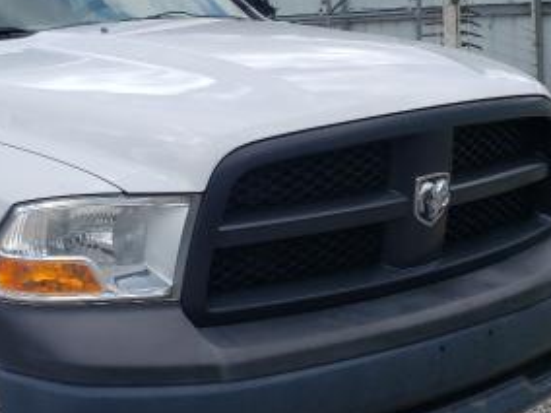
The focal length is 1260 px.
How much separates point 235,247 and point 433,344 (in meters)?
0.58

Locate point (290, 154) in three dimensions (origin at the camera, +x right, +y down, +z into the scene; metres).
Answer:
(0.03, -0.12, 3.00)

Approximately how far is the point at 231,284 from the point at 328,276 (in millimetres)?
285

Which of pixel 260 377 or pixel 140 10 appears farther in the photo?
pixel 140 10

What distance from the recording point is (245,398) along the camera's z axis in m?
2.87

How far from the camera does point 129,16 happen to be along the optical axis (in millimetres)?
4360

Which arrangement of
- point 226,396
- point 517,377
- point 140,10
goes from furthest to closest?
point 140,10 → point 517,377 → point 226,396

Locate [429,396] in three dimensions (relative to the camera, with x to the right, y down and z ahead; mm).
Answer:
(381, 476, 3227)

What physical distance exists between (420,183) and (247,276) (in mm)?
538

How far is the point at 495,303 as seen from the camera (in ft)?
11.1

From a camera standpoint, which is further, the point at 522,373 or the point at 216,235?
the point at 522,373

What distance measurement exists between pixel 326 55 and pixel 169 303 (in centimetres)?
106

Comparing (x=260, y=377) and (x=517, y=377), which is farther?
(x=517, y=377)

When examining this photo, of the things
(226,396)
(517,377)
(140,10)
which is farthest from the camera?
(140,10)

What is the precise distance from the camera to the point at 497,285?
3445mm

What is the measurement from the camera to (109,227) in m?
2.95

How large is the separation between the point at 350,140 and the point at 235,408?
71 centimetres

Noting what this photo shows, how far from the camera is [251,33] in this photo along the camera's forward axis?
4.10 meters

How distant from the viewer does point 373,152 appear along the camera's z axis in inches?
127

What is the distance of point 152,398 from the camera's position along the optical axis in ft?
9.27

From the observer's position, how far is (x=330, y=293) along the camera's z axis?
3112 millimetres

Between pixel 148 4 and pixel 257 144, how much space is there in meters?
1.71

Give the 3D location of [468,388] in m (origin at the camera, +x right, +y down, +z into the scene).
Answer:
(0.50, 0.48, 3.39)
